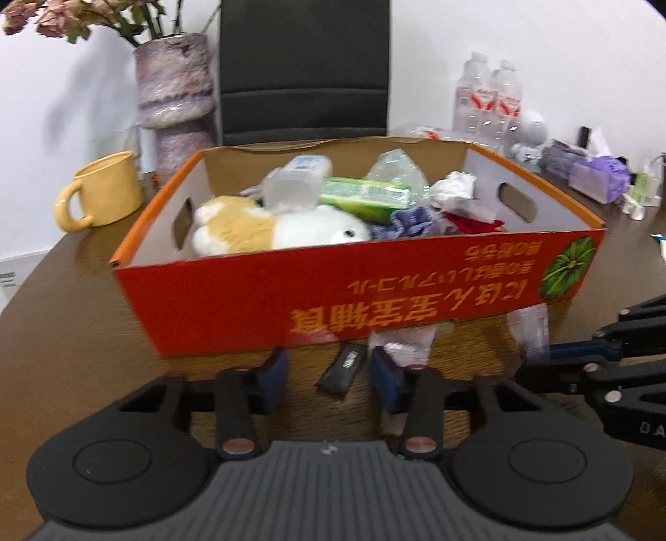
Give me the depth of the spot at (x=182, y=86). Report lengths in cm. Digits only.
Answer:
35.7
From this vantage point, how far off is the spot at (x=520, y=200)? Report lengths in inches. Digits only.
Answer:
10.6
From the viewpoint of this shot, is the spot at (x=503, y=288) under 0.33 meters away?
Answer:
Yes
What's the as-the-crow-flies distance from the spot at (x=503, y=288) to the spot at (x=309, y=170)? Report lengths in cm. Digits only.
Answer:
16.8
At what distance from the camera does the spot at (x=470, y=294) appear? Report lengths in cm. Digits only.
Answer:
17.4
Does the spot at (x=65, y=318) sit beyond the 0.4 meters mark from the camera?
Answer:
No
